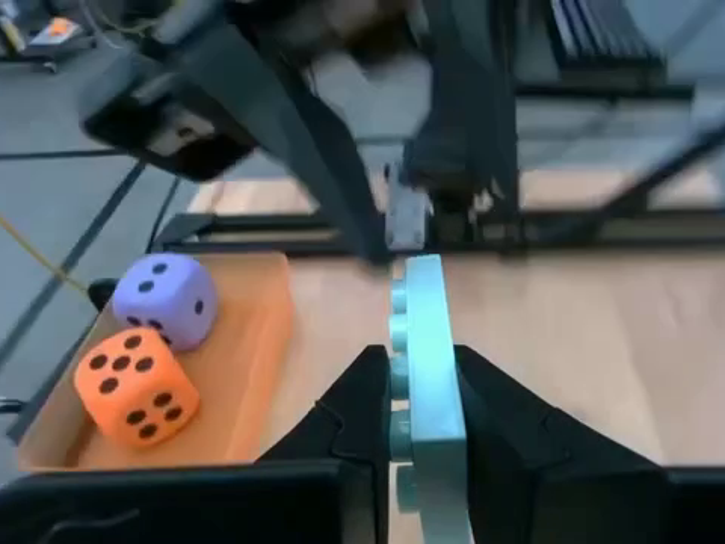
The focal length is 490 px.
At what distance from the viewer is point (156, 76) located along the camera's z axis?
0.148 meters

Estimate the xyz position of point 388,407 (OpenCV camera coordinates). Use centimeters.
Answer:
(0.4, 2.2, 7.8)

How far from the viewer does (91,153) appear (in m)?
2.755

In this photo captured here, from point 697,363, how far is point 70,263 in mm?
2218

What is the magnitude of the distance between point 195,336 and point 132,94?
0.419m

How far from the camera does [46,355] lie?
66.76 inches

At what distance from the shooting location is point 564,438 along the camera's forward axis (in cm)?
6.3

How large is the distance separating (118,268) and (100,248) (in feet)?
0.624

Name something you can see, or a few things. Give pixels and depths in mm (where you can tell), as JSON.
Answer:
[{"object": "flat orange tray", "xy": [256, 355]}, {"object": "flat pale green plastic block", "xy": [423, 363], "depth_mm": 95}]

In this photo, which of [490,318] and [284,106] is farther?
[490,318]

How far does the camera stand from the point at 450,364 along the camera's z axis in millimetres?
95

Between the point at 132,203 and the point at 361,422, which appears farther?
the point at 132,203

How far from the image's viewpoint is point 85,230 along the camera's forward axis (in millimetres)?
2215

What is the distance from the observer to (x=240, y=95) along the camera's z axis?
13.8 cm

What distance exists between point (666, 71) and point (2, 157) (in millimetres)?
3303

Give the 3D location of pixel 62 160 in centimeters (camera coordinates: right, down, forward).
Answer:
(-165.3, -61.2, 272.0)

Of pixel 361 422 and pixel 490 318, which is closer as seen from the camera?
pixel 361 422

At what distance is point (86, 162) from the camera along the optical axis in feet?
8.780
